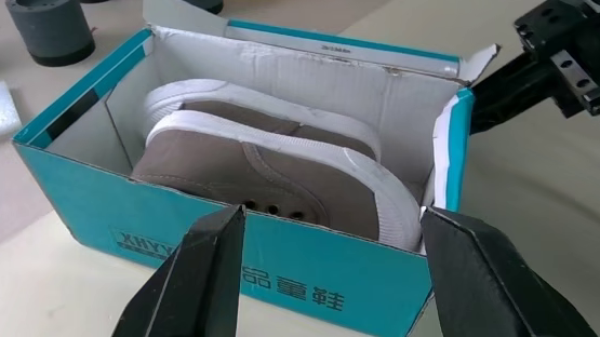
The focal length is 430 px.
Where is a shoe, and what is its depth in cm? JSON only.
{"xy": [231, 102], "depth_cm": 23.1}
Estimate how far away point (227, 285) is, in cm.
7.8
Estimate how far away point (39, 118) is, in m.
0.197
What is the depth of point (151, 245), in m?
0.217
